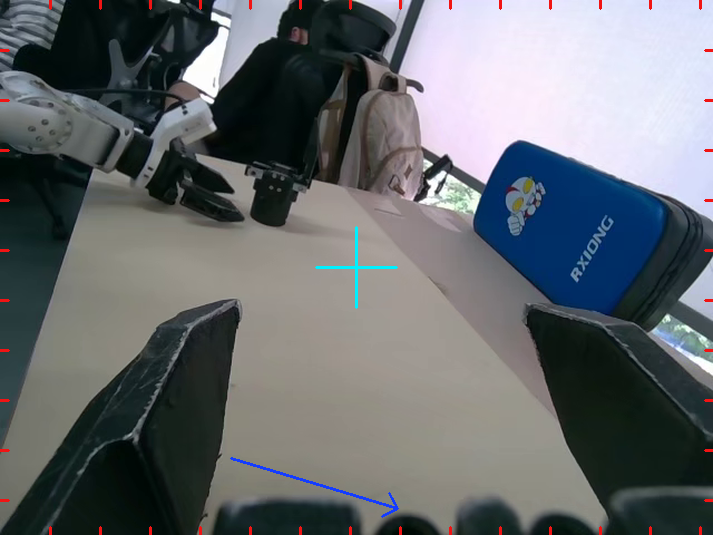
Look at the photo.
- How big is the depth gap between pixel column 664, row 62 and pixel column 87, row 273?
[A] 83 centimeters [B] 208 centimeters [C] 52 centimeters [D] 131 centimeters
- C
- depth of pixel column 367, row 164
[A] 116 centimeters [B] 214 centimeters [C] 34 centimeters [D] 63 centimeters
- A
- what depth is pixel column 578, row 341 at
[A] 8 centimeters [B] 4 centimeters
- A
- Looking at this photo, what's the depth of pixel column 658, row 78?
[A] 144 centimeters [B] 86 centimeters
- B
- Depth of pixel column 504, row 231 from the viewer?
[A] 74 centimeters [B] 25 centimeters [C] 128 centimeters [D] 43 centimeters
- A
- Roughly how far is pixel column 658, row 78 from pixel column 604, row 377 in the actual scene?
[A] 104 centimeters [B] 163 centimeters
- A
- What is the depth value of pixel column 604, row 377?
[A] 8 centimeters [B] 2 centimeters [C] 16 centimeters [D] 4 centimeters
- A
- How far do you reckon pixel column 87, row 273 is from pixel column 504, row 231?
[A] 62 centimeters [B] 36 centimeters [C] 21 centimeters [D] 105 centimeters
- A
